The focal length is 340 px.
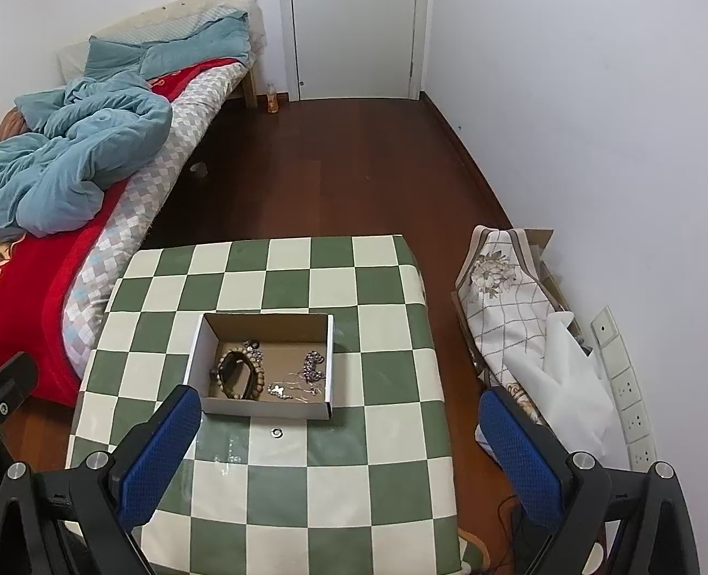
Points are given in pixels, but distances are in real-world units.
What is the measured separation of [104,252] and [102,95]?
0.707m

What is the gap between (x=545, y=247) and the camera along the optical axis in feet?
2.850

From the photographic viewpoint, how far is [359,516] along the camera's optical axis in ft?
1.097

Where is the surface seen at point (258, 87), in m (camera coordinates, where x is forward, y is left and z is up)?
(1.983, 0.653, 1.412)

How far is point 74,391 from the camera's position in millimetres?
515

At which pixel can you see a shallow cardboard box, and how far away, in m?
(211, 348), 0.446 m

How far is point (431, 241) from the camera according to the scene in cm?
125.4

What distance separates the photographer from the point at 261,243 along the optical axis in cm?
60.3

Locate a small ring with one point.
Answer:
(278,433)

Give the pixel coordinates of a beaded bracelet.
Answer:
[237, 375]

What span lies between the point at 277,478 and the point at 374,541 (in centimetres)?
14.4

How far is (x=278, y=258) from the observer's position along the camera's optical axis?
1.905 ft

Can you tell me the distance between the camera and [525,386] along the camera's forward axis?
25.58 inches

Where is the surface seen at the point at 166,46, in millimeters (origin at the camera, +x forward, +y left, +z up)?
(1458, 1163, 1542)

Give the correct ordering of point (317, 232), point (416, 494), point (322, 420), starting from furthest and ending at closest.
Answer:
point (317, 232) > point (322, 420) > point (416, 494)

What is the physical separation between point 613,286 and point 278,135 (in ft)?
5.889

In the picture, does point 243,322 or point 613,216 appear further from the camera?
point 613,216

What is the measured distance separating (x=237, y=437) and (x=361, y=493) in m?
0.174

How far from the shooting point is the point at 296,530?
319 mm

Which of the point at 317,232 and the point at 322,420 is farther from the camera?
the point at 317,232
